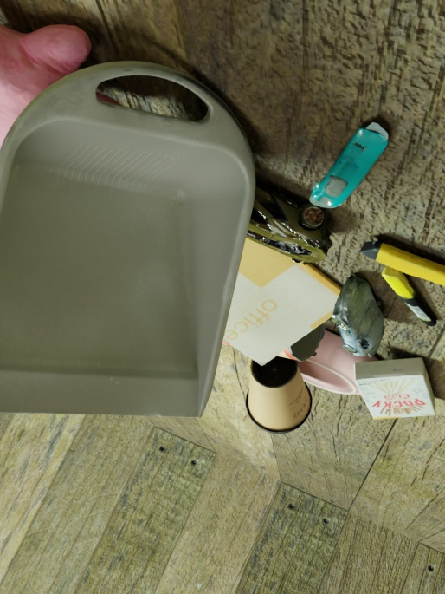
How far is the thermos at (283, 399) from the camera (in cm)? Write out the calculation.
Edge pixels: (278, 356), (277, 432)
Actual size parallel to the image plane: about 10.2 cm
Size in pixels = sqrt((278 - 277)^2 + (432 - 356)^2) = 76 px
Focal length: about 790 px
Distance = focal length * actual size / size in pixels = 790 * 10.2 / 76 = 106.0 cm
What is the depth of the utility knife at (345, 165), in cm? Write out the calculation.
Edge pixels: (381, 126), (320, 207)
Actual size parallel to the image plane: about 7.9 cm
Size in pixels = sqrt((381 - 320)^2 + (207 - 126)^2) = 101 px
Distance = focal length * actual size / size in pixels = 790 * 7.9 / 101 = 61.8 cm
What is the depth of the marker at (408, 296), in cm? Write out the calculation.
Edge pixels: (386, 266), (433, 325)
Actual size parallel to the image plane: about 7.5 cm
Size in pixels = sqrt((433 - 386)^2 + (325 - 266)^2) = 75 px
Distance = focal length * actual size / size in pixels = 790 * 7.5 / 75 = 79.0 cm
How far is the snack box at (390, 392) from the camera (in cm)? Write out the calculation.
Edge pixels: (357, 389), (432, 389)
Actual size parallel to the image plane: about 9.6 cm
Size in pixels = 432 - 357 = 75 px
Distance = focal length * actual size / size in pixels = 790 * 9.6 / 75 = 101.1 cm
